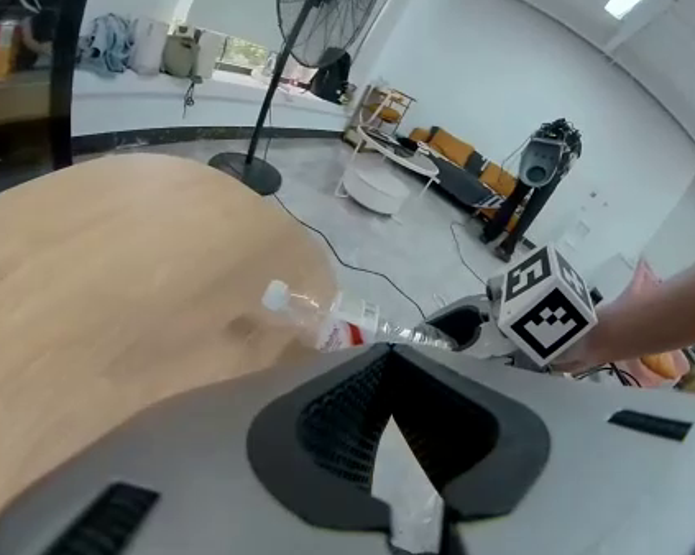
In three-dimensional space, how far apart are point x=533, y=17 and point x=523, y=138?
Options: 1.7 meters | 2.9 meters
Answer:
1.7 meters
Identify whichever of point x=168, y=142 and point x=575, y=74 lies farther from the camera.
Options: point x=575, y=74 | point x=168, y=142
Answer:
point x=575, y=74
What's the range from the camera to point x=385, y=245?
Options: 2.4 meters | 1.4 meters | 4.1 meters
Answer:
1.4 meters
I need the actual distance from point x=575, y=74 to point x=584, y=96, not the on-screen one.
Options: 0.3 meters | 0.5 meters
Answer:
0.3 meters
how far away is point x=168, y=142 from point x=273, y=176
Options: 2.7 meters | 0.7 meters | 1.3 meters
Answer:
0.7 meters
